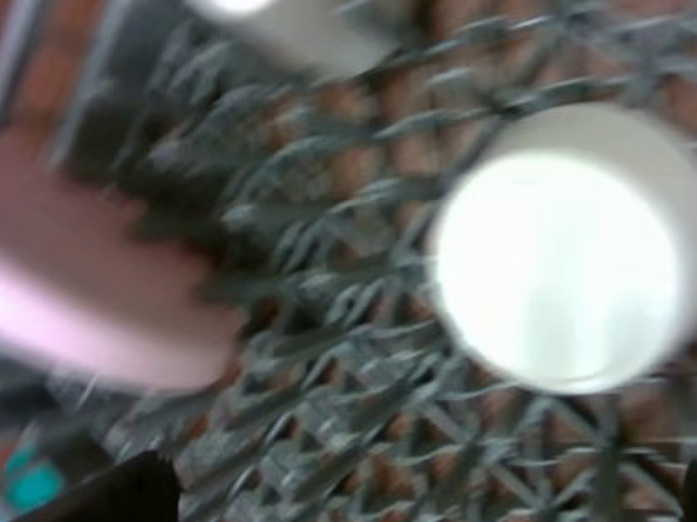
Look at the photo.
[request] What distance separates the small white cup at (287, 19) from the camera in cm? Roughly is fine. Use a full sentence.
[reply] From the lens, the small white cup at (287, 19) is about 22 cm away.
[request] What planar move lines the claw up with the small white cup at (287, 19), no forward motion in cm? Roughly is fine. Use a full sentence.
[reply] Lining the jaws up with the small white cup at (287, 19) requires a translation of 6 cm left and 8 cm up.
